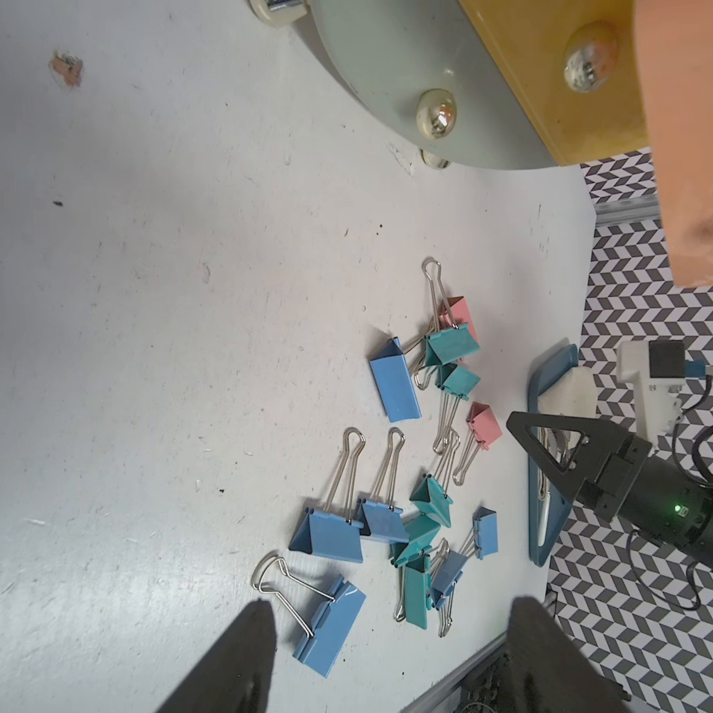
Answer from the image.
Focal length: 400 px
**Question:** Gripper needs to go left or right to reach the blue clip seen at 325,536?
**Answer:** left

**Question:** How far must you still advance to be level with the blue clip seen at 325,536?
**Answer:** 12.2 cm

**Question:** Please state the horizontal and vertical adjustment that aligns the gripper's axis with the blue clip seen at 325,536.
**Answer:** left 2.9 cm / down 10.9 cm

